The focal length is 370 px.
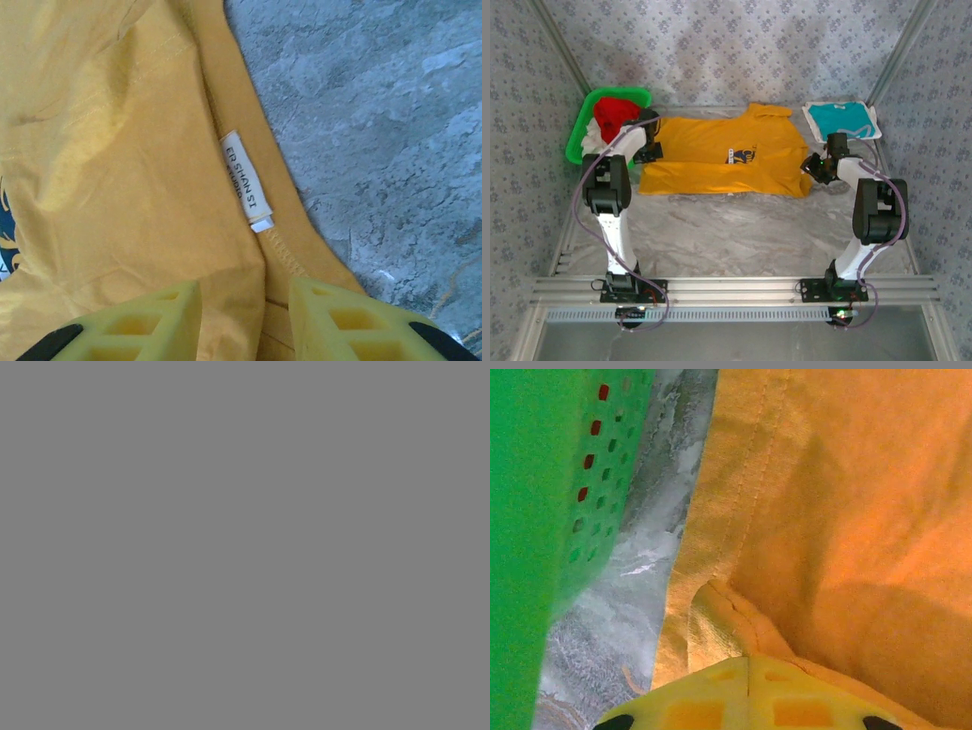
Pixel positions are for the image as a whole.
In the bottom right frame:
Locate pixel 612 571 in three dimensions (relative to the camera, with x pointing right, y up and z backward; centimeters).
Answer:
(-4.3, -0.8, -13.5)

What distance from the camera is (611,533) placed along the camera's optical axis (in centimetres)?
12.3

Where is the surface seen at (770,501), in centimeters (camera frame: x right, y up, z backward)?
(1.3, 1.5, -11.7)

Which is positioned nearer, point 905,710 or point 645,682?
point 905,710

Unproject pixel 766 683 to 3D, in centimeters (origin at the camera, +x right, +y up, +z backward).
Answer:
(0.7, -2.7, -7.6)

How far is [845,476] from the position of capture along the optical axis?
0.361 feet

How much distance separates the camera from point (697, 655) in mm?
118

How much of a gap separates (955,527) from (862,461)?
3.4cm

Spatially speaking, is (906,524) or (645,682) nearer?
(906,524)

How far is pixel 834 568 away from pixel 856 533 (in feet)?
0.043

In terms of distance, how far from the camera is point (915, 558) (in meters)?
0.112

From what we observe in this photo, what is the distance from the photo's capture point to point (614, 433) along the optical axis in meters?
0.098

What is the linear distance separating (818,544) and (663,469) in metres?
0.057

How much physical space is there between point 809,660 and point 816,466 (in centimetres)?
6.3

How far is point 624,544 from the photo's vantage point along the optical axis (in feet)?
0.432

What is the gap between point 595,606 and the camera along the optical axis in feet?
0.457

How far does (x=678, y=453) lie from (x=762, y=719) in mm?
87

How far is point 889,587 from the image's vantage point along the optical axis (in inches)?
4.58

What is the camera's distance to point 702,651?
115mm

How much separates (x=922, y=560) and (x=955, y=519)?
0.051ft
